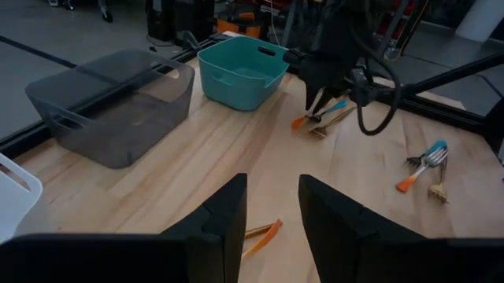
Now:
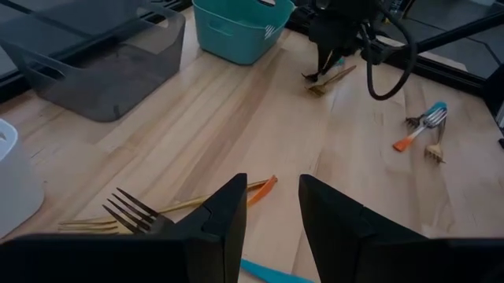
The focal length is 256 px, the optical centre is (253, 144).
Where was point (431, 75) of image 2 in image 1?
[429, 115]
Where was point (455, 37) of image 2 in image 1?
[448, 80]
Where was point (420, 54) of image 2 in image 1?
[419, 94]
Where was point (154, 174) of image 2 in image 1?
[163, 219]
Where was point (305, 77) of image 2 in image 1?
[309, 118]
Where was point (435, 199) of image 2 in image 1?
hidden
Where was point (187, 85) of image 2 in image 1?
[195, 130]
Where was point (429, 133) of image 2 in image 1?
[431, 172]
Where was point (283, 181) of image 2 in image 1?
[288, 225]
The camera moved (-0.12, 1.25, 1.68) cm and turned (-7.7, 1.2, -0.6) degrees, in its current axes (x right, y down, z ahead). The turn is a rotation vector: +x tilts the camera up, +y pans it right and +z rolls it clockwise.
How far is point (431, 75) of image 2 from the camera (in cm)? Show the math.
In image 1: (429, 115)
Lens distortion: small
With the camera's turn undone = (429, 115) rotated by (7.7, -1.2, 0.6) degrees = (426, 82)
Shift in y = 82 − 75 = 7 px, too small to triangulate
Estimated depth ≈ 60.0 cm
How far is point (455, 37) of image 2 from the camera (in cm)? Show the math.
In image 1: (448, 80)
Lens distortion: small
With the camera's turn undone = (448, 80) rotated by (7.7, -1.2, 0.6) degrees = (449, 45)
Shift in y = 45 − 37 = 8 px, too small to triangulate
Estimated depth ≈ 53.2 cm
